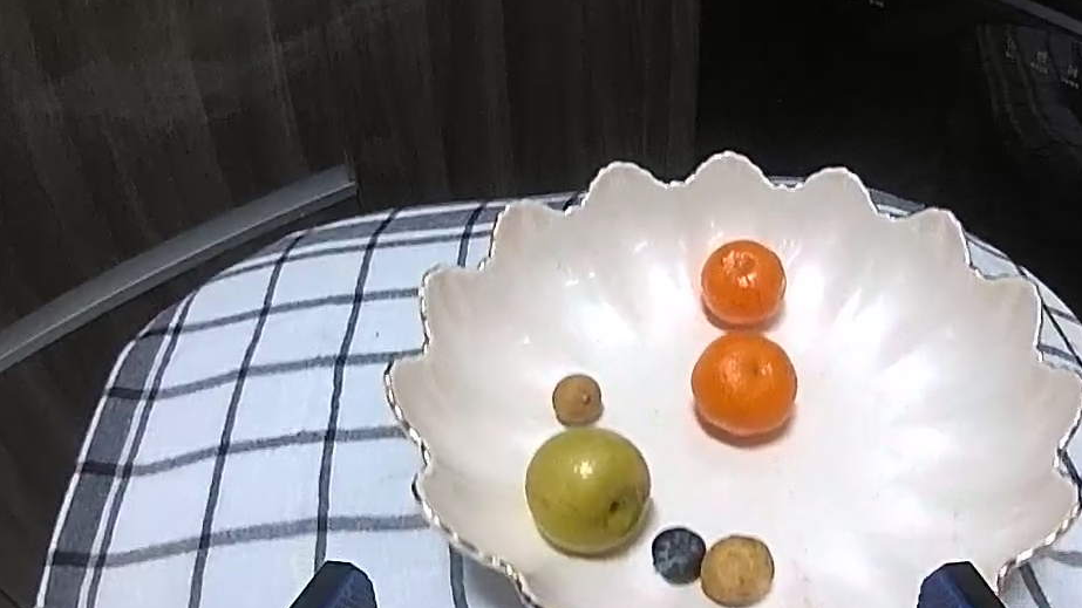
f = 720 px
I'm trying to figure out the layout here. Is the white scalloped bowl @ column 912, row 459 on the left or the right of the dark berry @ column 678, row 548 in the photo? right
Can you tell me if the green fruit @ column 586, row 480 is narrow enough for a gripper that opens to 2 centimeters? no
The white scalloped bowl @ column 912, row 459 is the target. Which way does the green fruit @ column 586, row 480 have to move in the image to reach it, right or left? right
